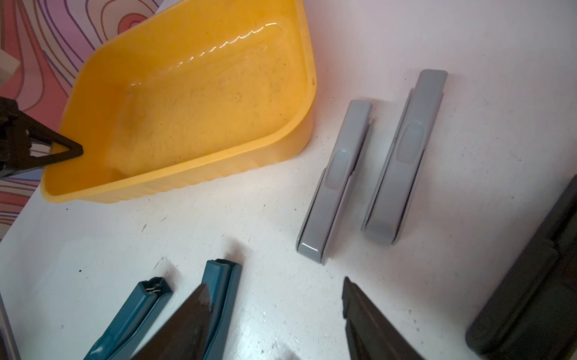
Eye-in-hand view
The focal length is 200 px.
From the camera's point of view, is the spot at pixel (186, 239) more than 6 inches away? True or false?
true

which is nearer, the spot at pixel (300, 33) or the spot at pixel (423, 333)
the spot at pixel (423, 333)

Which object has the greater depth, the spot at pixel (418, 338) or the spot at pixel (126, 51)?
the spot at pixel (126, 51)

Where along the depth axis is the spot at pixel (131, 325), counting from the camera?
about 8.2 inches

